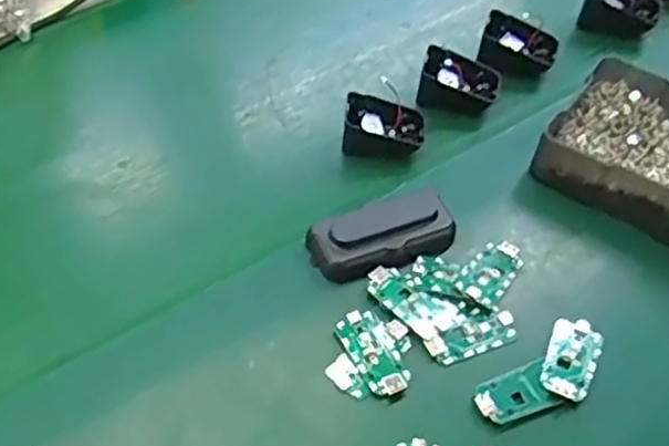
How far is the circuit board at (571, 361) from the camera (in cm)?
47.5
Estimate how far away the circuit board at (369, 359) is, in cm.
48.3
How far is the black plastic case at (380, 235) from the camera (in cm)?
52.9
